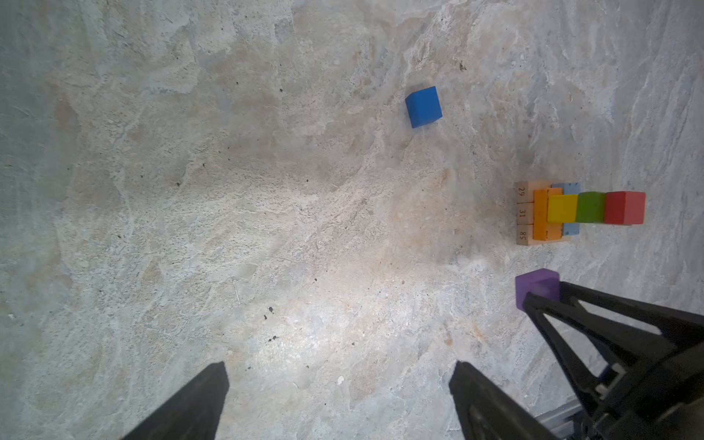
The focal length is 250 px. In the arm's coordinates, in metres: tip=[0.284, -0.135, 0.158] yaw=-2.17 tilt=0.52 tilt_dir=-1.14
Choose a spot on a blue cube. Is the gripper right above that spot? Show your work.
Blue cube: at (421, 101)
Where the gripper would land: (292, 287)
Gap right in the picture ≈ 0.129 m
Gap up in the picture ≈ 0.174 m
Picture right, in the arm's axes = (cos(yaw), sin(yaw)) = (cos(-2.17), sin(-2.17)) = (-0.564, -0.826)
Picture up, in the arm's axes = (-sin(yaw), cos(yaw)) = (0.826, -0.564)
Move = gap right × picture right + gap up × picture up = 0.129 × (-0.564, -0.826) + 0.174 × (0.826, -0.564) = (0.071, -0.205) m
New position = tip + move = (0.284, -0.135) + (0.071, -0.205) = (0.355, -0.340) m
Length of the move = √(0.071² + (-0.205)²) = 0.217 m
Lined up (within 0.02 m)? 0.217 ≥ 0.02, so no
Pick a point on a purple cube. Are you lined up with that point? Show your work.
Purple cube: at (539, 281)
Where the gripper would land: (292, 287)
Gap right in the picture ≈ 0.214 m
Gap up in the picture ≈ 0.007 m
Picture right, in the arm's axes = (cos(yaw), sin(yaw)) = (cos(-2.17), sin(-2.17)) = (-0.564, -0.826)
Picture up, in the arm's axes = (-sin(yaw), cos(yaw)) = (0.826, -0.564)
Move = gap right × picture right + gap up × picture up = 0.214 × (-0.564, -0.826) + 0.007 × (0.826, -0.564) = (-0.115, -0.181) m
New position = tip + move = (0.284, -0.135) + (-0.115, -0.181) = (0.169, -0.316) m
Length of the move = √((-0.115)² + (-0.181)²) = 0.214 m
Lined up (within 0.02 m)? 0.214 ≥ 0.02, so no
